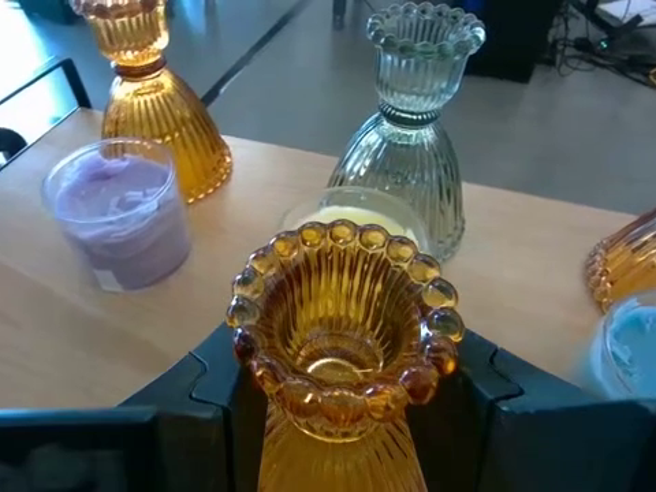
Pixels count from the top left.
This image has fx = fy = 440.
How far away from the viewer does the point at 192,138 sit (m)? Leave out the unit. 0.21
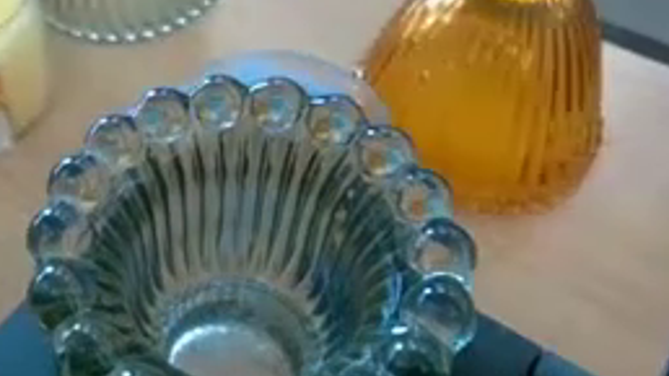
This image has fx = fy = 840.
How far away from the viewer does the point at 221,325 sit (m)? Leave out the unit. 0.10
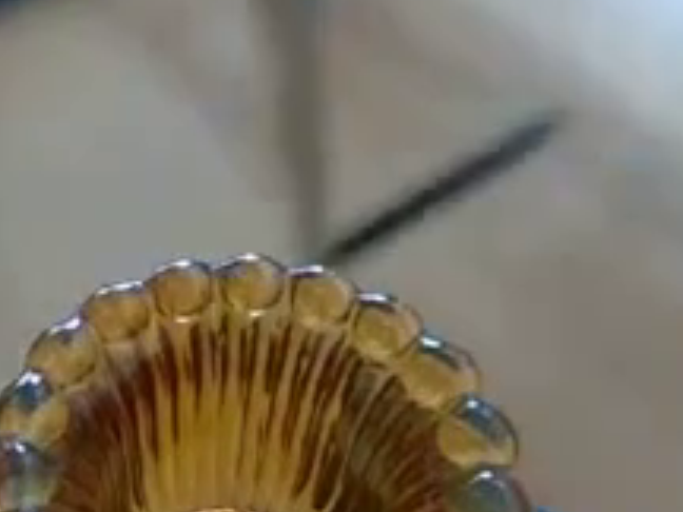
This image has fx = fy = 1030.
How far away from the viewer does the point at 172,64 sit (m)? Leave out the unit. 0.44
